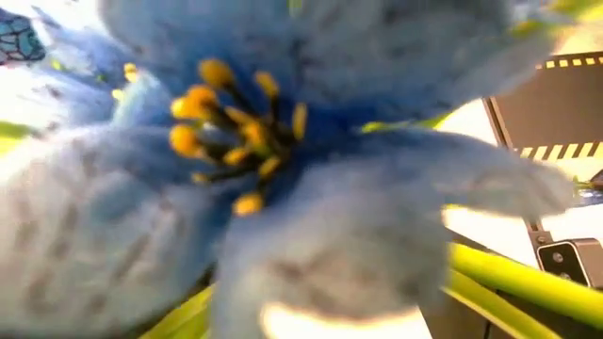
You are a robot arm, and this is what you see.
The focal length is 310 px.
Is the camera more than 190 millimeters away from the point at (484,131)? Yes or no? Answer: Yes
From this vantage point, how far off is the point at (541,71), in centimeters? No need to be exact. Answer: 143 centimeters
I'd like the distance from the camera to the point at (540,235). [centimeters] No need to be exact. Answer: 32 centimeters
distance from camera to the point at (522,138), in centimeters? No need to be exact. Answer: 129 centimeters
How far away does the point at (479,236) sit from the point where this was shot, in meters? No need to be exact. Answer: 0.32 meters
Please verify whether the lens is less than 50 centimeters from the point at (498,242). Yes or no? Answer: Yes
